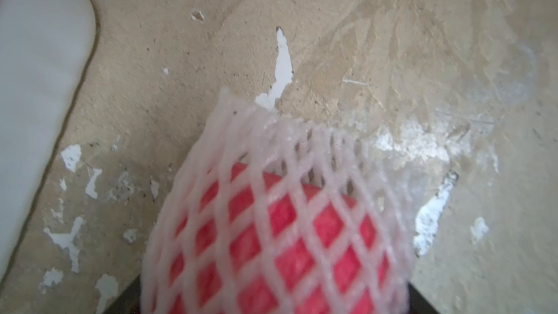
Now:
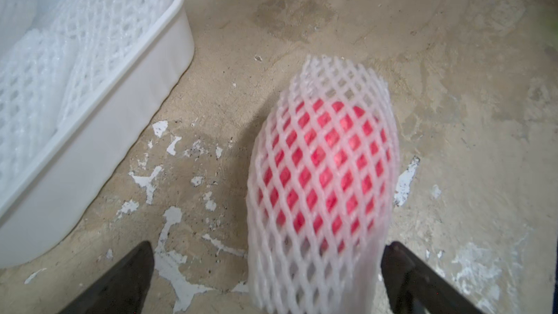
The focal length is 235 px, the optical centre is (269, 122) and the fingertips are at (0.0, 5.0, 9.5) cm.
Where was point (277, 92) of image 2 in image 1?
[229, 79]
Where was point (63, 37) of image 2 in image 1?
out of view
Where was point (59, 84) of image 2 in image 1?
out of view
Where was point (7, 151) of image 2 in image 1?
out of view
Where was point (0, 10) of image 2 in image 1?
out of view
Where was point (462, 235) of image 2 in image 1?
[516, 297]
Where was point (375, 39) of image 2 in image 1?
out of view
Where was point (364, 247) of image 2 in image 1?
out of view
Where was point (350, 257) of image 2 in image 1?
out of view
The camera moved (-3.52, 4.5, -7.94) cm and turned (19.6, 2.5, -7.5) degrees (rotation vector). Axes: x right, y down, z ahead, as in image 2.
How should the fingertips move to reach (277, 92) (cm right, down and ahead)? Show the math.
Match in image 1: (229, 79)
Lens distortion: small
Without the rotation = (229, 79) rotated by (-19.6, -2.5, 7.5) degrees = (219, 154)
Parallax in y = 154 − 92 = 62 px
Pixels from centre = 154 − 122 = 32 px
Depth = (focal length × move down − pixels from centre × move ahead) / parallax = (235 × 4.5 − 32 × (-7.94)) / 62 = (1057.5 − (-254.08)) / 62 = 1311.58 / 62 = 21.2 cm
Right of the camera ≈ 0.7 cm
Down from the camera ≈ -2.5 cm
From the fingertips = (right, down, depth) − fingertips = (0.7, -2.5, 21.2) − (0.0, 5.0, 9.5) = (0.7, -7.5, 11.7) cm
Between the fingers? no
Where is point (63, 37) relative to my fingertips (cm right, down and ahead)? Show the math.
Match in image 1: out of view, so can't triangulate
Depth ≈ 15.7 cm
Right of the camera ≈ -13.9 cm
Down from the camera ≈ -5.3 cm
From the fingertips = (right, down, depth) − fingertips = (-13.9, -5.3, 15.7) − (0.0, 5.0, 9.5) = (-13.9, -10.3, 6.2) cm
Between the fingers? no
